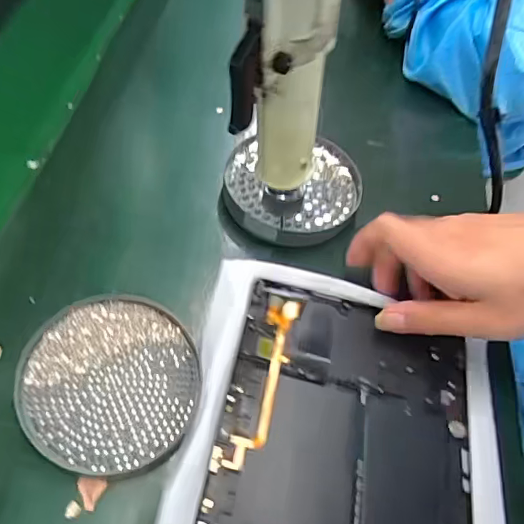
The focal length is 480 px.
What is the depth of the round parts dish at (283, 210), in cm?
41.7
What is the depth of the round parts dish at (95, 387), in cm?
31.4
